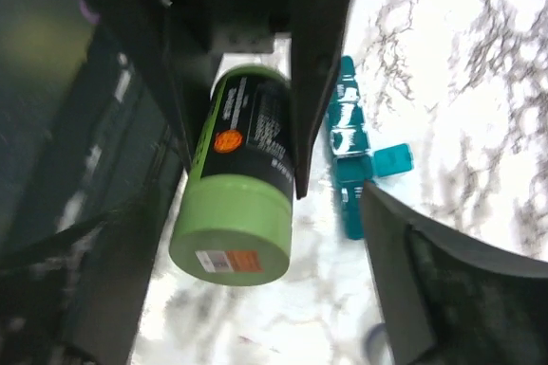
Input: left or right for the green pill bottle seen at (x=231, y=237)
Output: left
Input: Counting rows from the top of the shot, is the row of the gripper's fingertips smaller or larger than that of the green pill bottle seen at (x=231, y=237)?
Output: smaller
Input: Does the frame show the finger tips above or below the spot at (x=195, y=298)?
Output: above
